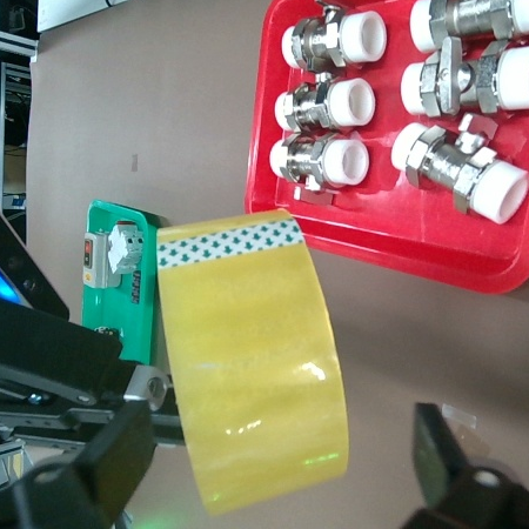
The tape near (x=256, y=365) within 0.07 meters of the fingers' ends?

yes

